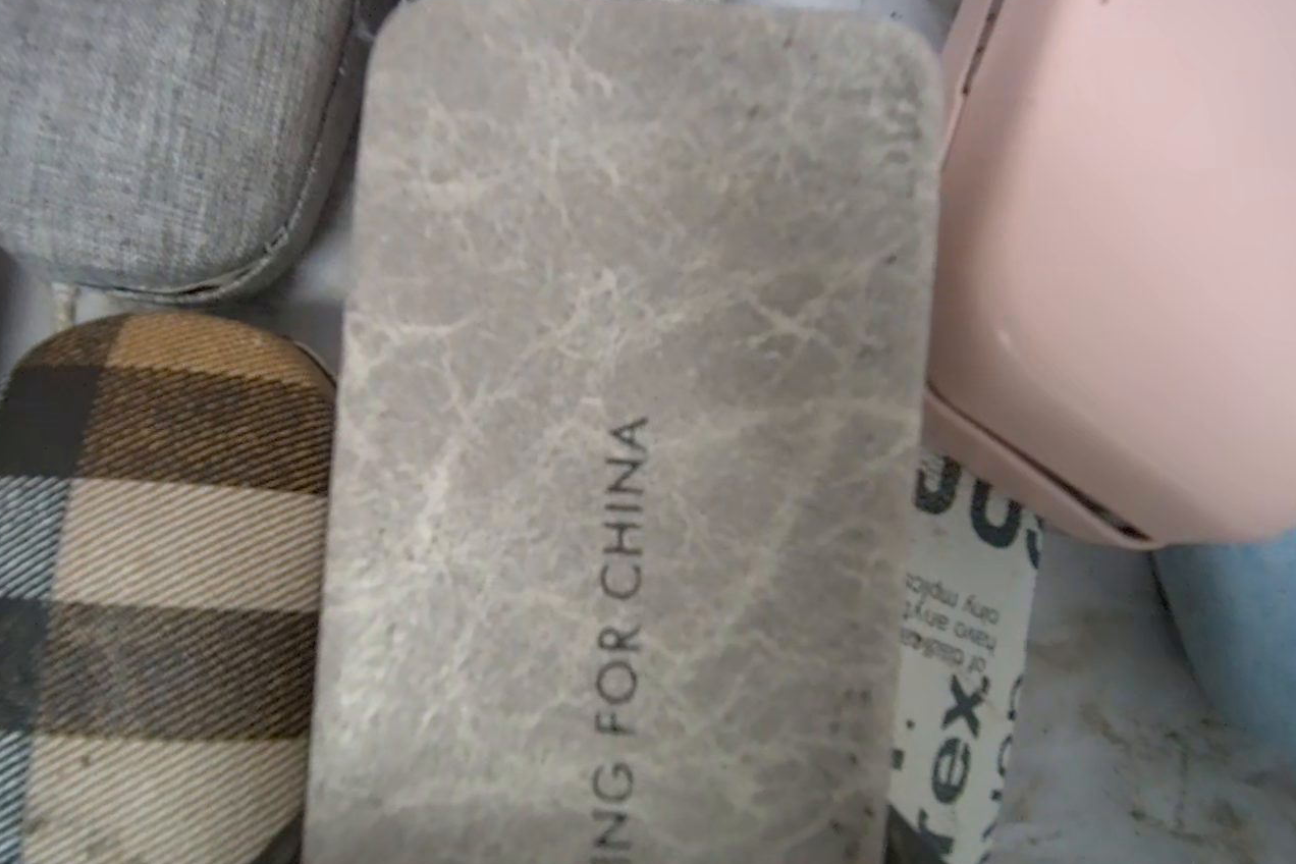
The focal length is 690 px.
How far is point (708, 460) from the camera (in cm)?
7.5
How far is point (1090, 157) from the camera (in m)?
0.09
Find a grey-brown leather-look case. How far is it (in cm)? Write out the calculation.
Location: (621, 370)
Edges: (329, 520), (901, 564)
Apparent size = sqrt((901 - 329)**2 + (564 - 520)**2) = 574 px
Real size ~ 6.3 cm
Distance = focal length * real size / apparent size = 690 * 6.3 / 574 = 7.6 cm
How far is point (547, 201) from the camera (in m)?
0.07
